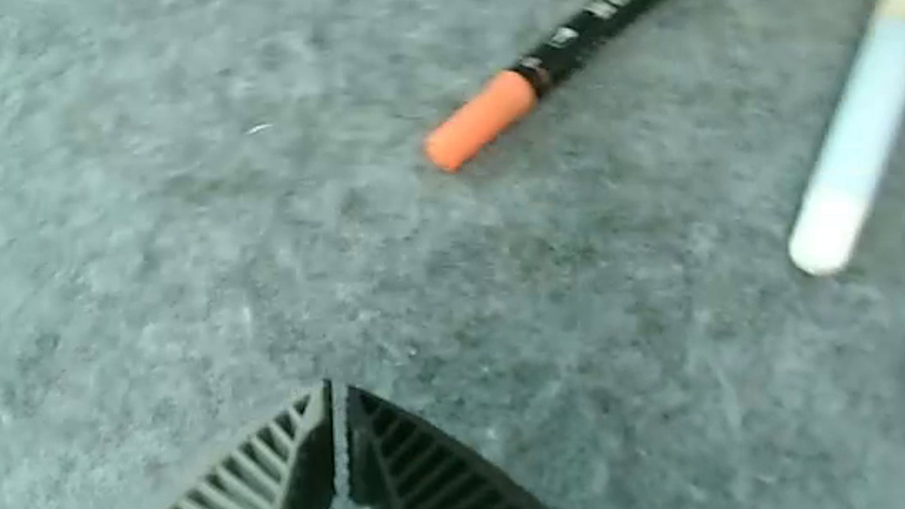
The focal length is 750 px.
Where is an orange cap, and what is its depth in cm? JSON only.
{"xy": [508, 97], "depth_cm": 15.0}
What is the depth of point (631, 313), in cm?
14.8
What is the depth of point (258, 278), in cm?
14.9
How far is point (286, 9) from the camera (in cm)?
15.9
